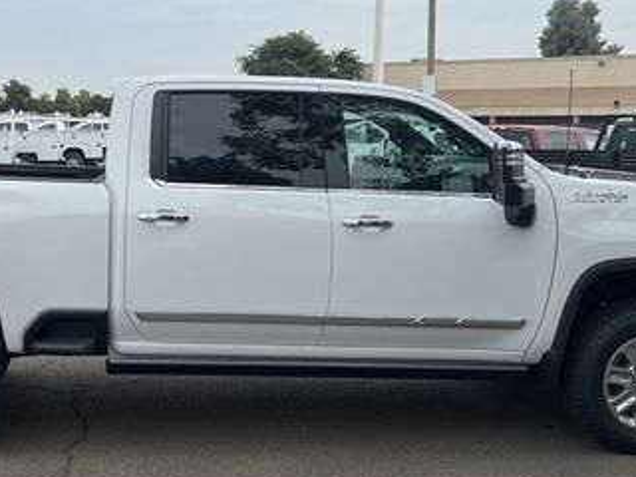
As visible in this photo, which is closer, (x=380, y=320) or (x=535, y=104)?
(x=380, y=320)

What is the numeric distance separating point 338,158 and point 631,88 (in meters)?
57.3

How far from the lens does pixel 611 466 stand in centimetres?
528

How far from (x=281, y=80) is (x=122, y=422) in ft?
7.12

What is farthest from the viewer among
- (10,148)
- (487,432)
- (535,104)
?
(535,104)

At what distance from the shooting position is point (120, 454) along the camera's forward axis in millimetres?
5178

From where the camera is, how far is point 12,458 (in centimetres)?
505

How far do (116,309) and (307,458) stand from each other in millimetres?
1268

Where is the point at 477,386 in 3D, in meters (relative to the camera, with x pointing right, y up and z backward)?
(1.06, -0.99, -6.76)

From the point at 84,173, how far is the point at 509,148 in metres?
2.18

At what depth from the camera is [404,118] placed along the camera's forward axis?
17.1 feet

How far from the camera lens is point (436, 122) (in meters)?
5.19

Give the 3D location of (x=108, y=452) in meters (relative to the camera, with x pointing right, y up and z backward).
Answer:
(-1.11, -1.13, -5.20)

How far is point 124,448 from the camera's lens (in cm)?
528

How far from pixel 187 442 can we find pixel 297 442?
1.96 feet

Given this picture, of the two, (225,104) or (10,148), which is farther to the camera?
(10,148)

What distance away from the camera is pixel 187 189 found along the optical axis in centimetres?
495

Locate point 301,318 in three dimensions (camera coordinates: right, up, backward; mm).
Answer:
(-88, -407, -5057)

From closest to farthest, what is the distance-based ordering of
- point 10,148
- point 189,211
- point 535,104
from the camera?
point 189,211 → point 10,148 → point 535,104

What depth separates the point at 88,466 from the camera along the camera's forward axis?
4.98 metres

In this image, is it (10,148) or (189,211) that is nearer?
(189,211)

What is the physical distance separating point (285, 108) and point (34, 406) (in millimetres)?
2455

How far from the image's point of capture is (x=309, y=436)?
5570mm
